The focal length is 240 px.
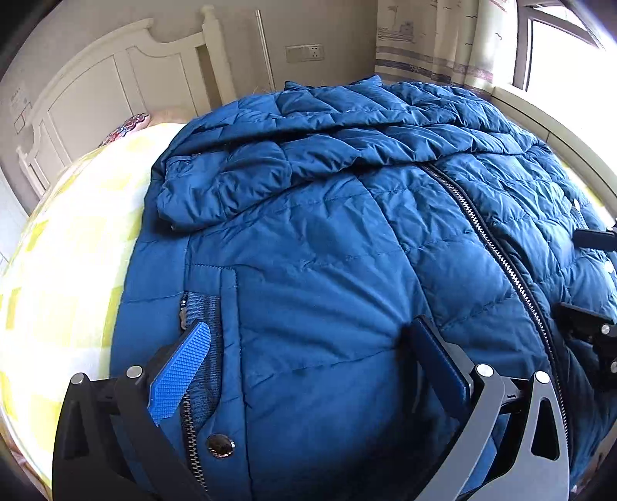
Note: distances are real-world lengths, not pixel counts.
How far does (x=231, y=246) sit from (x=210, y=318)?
0.159ft

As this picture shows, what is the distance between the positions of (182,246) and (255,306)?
7.7 centimetres

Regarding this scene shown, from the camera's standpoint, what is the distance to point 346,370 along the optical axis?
96 mm

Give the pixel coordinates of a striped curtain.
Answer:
(424, 39)

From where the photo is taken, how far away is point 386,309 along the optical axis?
0.11 metres

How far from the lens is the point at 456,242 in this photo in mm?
124

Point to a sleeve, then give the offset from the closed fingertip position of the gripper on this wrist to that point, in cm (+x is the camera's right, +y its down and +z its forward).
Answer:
(270, 166), offset (-2.8, -9.7, 2.8)

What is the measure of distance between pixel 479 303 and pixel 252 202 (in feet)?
0.51

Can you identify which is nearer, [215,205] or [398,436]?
[398,436]

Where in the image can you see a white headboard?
[116, 85]

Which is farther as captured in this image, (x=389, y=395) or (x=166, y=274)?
(x=166, y=274)

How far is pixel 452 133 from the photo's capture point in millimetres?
183

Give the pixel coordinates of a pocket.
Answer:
(203, 316)

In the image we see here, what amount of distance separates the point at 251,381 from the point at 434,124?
26.9cm

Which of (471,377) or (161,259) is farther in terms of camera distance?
(161,259)

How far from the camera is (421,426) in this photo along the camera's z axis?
0.249 ft

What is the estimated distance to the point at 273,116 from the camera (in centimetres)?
19.9

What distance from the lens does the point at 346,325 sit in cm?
10.6

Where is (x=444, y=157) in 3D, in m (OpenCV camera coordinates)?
(0.124, -0.090, 0.182)

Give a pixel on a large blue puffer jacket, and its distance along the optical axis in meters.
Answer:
(328, 239), 0.136 meters

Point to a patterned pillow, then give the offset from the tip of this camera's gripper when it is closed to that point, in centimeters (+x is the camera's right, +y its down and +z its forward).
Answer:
(127,127), offset (-69.7, -52.3, 48.1)

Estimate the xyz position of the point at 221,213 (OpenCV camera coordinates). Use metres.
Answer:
(-0.062, -0.029, 0.157)

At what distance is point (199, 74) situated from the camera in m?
0.74
